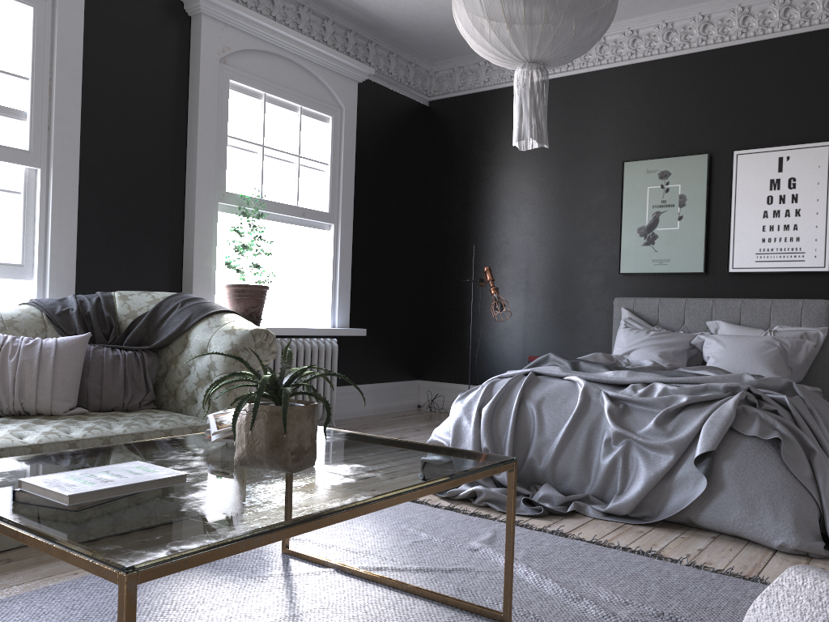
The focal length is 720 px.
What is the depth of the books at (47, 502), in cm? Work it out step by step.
Edge pixels: (15, 489), (128, 497)
True size ≈ 27.8 cm
Apparent size = sqrt((128 - 15)^2 + (497 - 489)^2) = 113 px
Distance from the camera = focal length * true size / apparent size = 720 * 27.8 / 113 = 177.1 cm
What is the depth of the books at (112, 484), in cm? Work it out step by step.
Edge pixels: (20, 499), (186, 473)
True size ≈ 40.2 cm
Apparent size = sqrt((186 - 20)^2 + (499 - 473)^2) = 168 px
Distance from the camera = focal length * true size / apparent size = 720 * 40.2 / 168 = 172.3 cm
